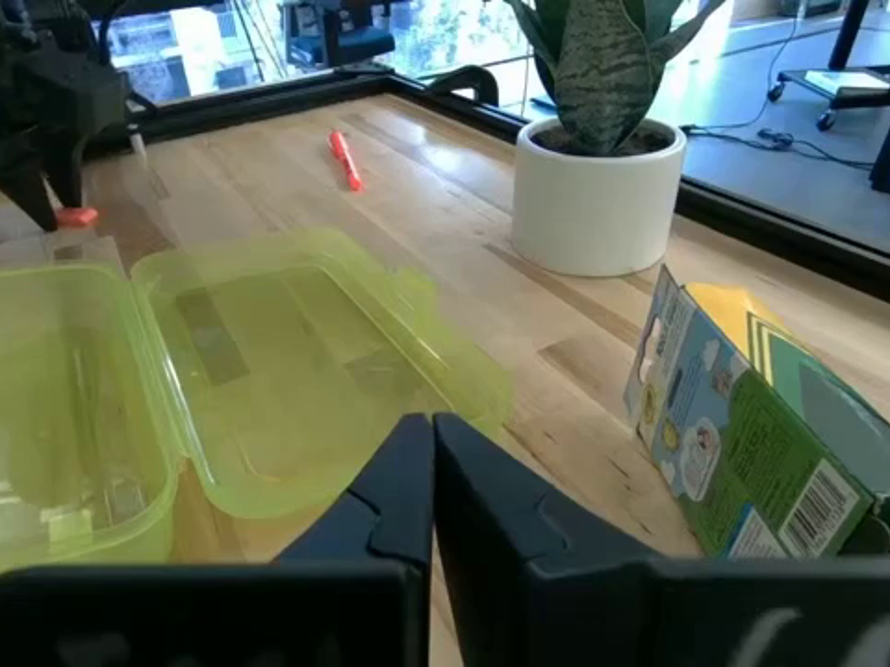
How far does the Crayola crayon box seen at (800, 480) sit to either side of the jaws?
Maybe 10.4 cm to the right.

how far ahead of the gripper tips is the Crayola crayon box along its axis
Close to 4.2 cm.

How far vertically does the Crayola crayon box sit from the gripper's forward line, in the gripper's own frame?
You need 3.7 cm down.

